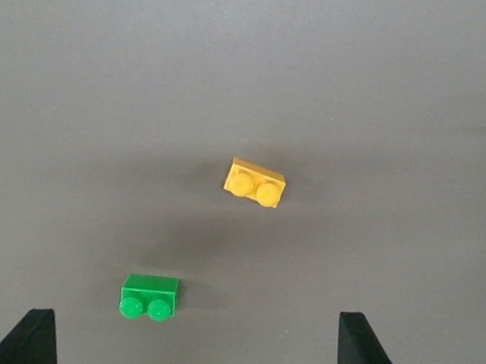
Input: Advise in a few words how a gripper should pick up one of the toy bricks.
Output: Grip it by two opposite sides.
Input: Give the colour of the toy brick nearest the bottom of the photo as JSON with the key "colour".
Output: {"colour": "green"}
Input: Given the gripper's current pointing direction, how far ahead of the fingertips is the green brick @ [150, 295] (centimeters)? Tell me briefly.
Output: Estimated 37.2 centimetres.
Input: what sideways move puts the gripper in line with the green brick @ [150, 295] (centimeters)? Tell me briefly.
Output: Should be 8.0 centimetres left.
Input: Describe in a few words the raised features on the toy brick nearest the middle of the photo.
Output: two round studs
